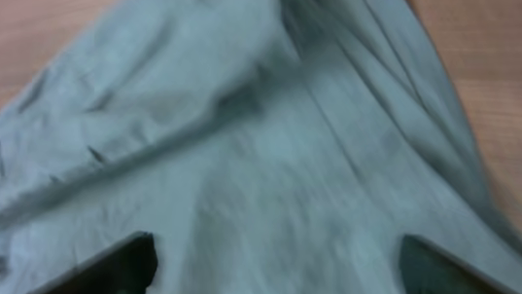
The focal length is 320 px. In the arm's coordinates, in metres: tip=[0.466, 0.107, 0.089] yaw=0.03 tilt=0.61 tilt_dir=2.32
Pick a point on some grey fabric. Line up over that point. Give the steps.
Grey fabric: pixel (240, 125)
Going straight down, the gripper lands at: (349, 195)
Error right in the picture ≈ -0.077 m
Error up in the picture ≈ 0.042 m
Picture right, in the arm's axes = (cos(yaw), sin(yaw)) = (cos(0.03), sin(0.03)) = (1.000, 0.030)
Picture up, in the arm's axes = (-sin(yaw), cos(yaw)) = (-0.030, 1.000)
Move = error right × picture right + error up × picture up = -0.077 × (1.000, 0.030) + 0.042 × (-0.030, 1.000) = (-0.078, 0.040) m
Target = tip + move = (0.466, 0.107) + (-0.078, 0.040) = (0.388, 0.147) m
Distance to move = √((-0.078)² + 0.040²) = 0.088 m
Already lined up (within 0.02 m)? 0.088 ≥ 0.02, so no
